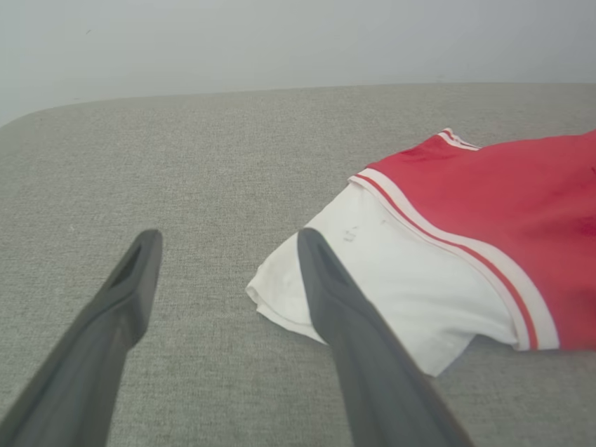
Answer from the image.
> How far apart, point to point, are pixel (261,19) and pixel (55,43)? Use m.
I'd say 0.337 m.
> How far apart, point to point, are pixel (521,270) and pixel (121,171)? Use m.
I'd say 0.284 m.
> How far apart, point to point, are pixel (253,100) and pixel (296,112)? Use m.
I'd say 0.063 m.
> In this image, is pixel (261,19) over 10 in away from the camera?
Yes.
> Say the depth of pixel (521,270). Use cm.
18.1 cm, roughly.
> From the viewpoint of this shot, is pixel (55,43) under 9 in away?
No.
